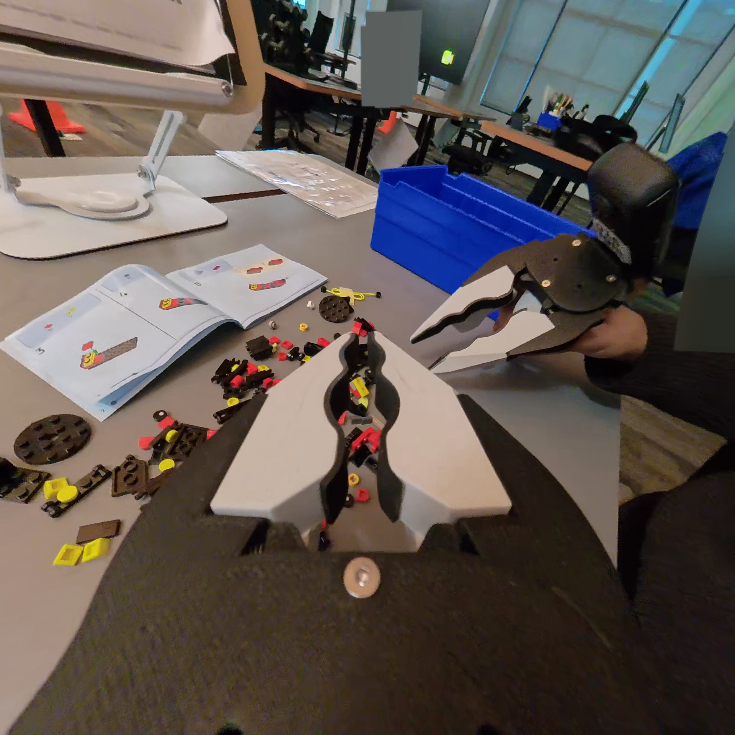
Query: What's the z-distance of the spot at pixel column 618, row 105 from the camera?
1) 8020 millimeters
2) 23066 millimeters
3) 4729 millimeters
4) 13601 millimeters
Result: 3
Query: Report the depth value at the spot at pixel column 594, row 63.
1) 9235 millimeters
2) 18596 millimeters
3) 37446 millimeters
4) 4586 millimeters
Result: 4
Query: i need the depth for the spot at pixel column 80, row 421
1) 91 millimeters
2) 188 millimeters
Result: 2
